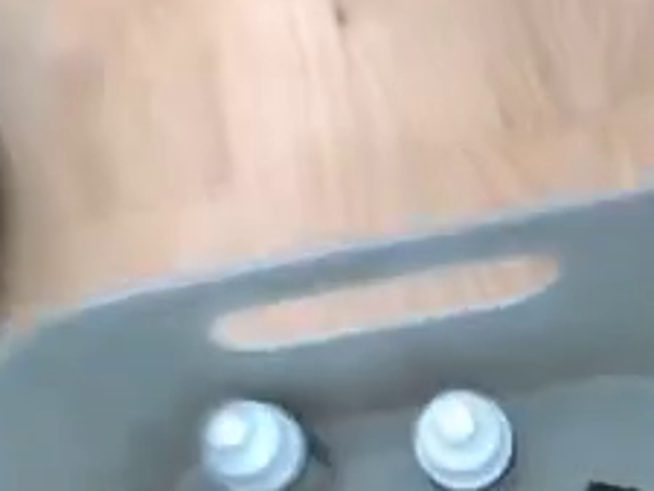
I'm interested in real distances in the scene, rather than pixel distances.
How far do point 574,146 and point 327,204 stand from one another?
5.8 cm

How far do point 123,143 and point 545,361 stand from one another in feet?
0.400

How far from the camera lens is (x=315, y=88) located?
0.242 m

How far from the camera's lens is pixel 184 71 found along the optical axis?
252mm

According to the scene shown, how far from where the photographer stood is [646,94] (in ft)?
0.731

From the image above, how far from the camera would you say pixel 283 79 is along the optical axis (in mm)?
245

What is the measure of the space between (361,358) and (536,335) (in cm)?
3.6

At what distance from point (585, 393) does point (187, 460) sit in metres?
0.087

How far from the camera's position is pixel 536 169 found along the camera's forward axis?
0.726 ft

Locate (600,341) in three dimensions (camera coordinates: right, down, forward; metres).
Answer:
(0.054, 0.020, 0.190)

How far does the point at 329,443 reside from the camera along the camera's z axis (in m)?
0.204

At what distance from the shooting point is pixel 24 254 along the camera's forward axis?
241 mm

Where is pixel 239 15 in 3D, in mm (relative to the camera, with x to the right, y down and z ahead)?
(-23, -60, 255)

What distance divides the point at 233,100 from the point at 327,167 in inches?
1.28

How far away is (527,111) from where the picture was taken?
227 millimetres

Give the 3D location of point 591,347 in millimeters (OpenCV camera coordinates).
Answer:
(53, 21, 192)

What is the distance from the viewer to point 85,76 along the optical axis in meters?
0.258
